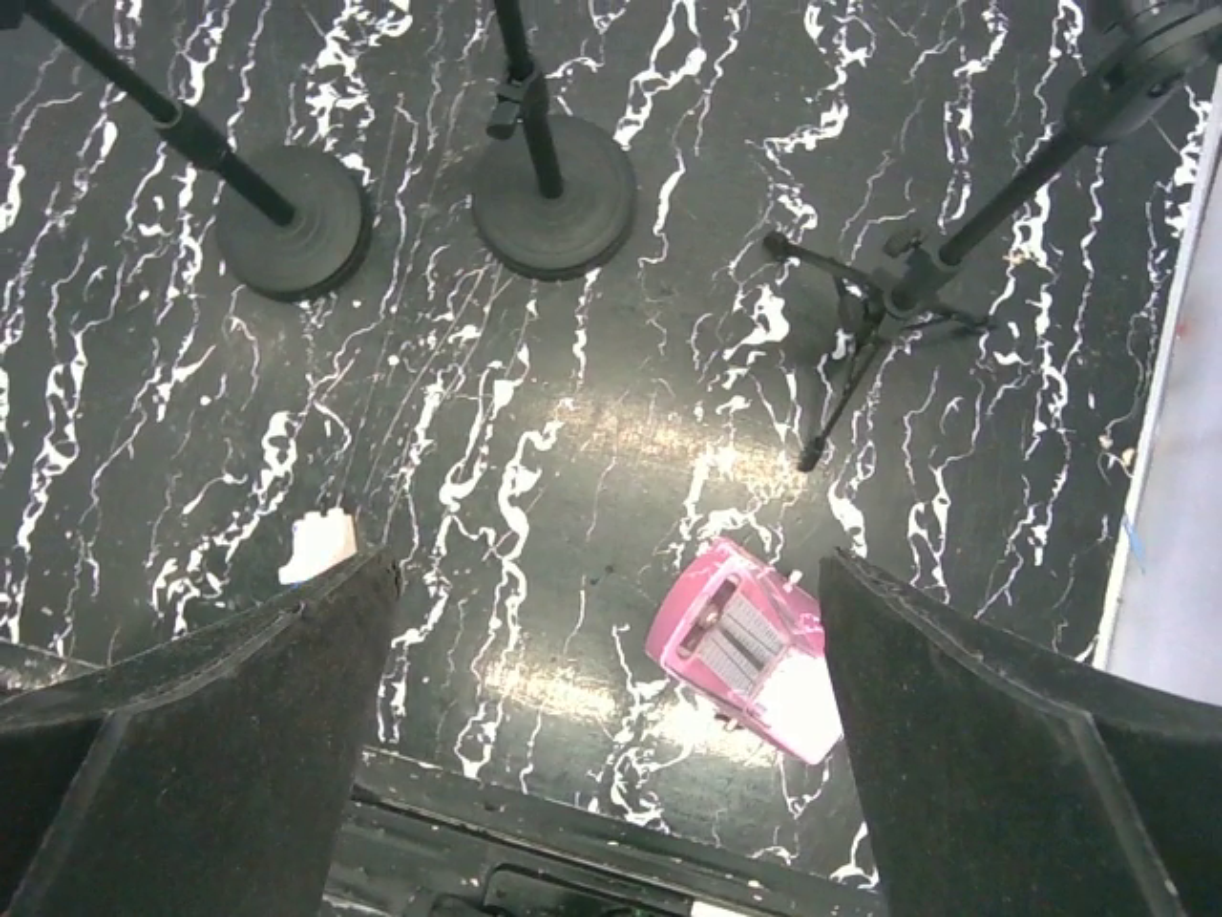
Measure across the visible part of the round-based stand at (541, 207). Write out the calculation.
Physical span ~ 11.2 cm
Edge pixels: (479, 233), (630, 170)
Apparent span = sqrt((630 - 479)**2 + (233 - 170)**2) = 164 px
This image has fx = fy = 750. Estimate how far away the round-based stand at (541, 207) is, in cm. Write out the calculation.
Distance from the camera = focal length * physical span / apparent span = 750 * 11.2 / 164 = 51.2 cm
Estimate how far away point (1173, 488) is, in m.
0.486
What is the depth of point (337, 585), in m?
0.119
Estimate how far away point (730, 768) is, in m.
0.489
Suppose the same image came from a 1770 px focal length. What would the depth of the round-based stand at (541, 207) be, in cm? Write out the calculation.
Distance from the camera = focal length * physical span / apparent span = 1770 * 11.2 / 164 = 120.9 cm
